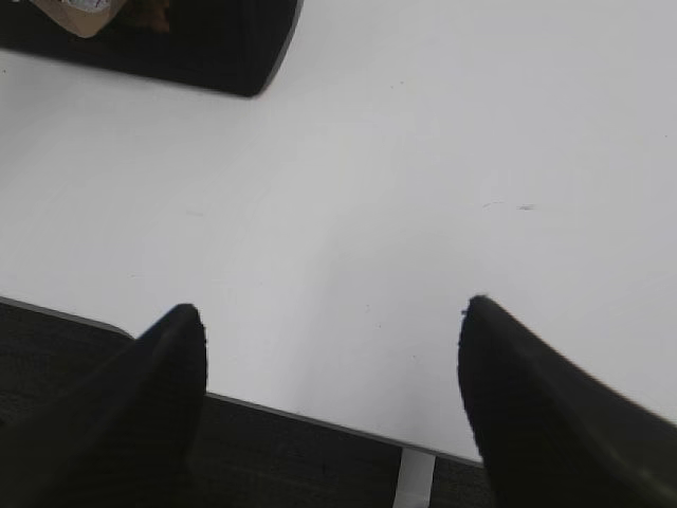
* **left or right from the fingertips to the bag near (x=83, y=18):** Left.
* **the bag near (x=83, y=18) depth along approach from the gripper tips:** 12.1 inches.
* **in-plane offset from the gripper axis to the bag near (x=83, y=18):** 6.8 inches left, 2.3 inches up.
